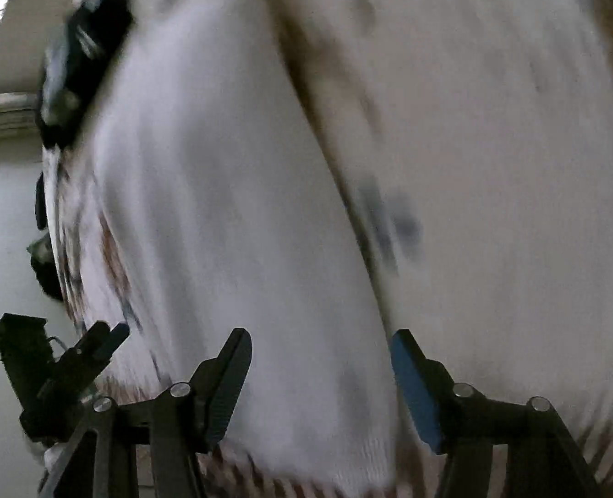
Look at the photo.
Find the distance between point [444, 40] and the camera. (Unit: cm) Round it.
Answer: Around 15 centimetres
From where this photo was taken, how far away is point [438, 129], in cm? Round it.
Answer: Around 17 centimetres
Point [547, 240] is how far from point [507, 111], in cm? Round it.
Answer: Around 10 centimetres
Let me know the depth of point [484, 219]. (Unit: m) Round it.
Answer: Around 0.16 metres
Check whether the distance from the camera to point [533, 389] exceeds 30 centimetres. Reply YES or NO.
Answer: NO
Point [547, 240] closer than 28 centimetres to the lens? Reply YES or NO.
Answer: YES
